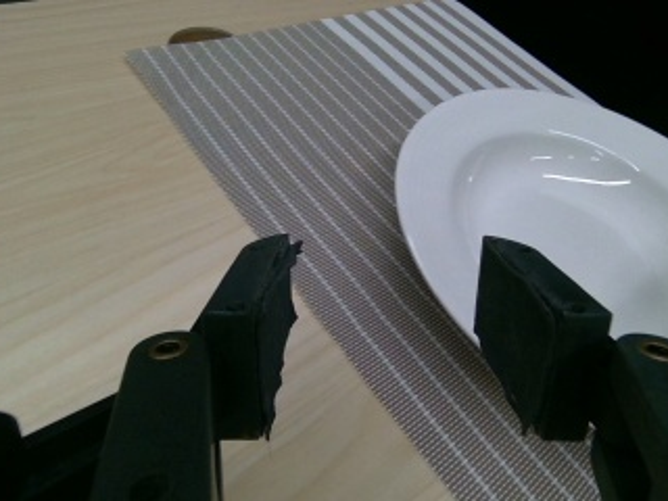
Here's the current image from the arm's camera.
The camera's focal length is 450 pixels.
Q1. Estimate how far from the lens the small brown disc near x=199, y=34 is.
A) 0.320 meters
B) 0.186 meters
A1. A

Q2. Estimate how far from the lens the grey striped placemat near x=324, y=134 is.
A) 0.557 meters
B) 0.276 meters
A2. B

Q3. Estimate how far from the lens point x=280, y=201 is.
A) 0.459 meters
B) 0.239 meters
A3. B

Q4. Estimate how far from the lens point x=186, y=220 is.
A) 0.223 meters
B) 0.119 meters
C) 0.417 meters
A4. A

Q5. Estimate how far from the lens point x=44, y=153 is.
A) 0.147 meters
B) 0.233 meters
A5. B

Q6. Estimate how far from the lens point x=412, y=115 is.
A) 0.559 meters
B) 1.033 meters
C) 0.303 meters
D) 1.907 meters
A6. C

